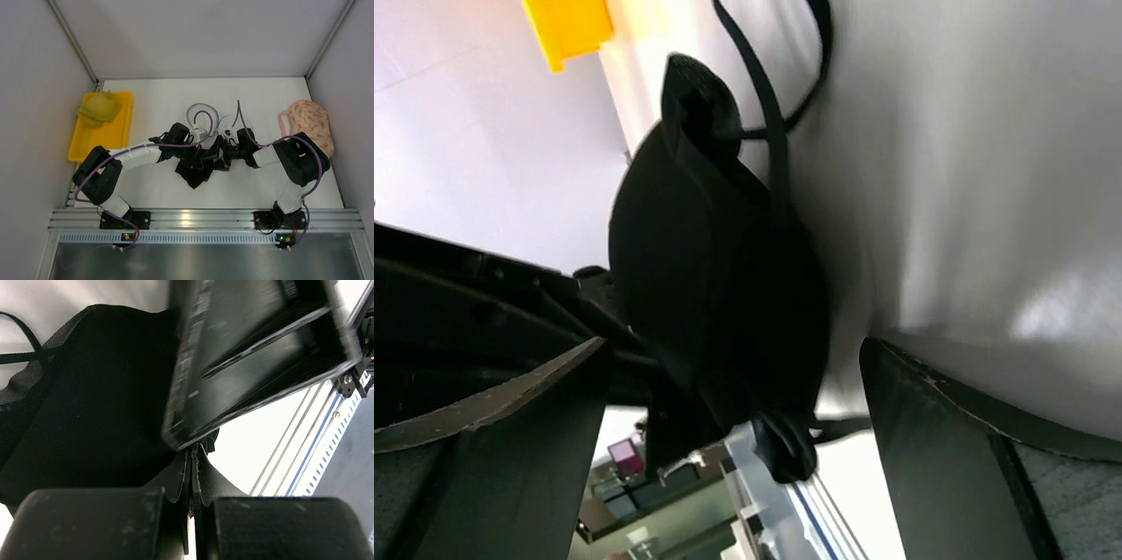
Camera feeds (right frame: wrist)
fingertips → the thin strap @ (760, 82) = 8.0 centimetres
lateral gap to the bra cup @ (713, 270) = Left 0.5 centimetres
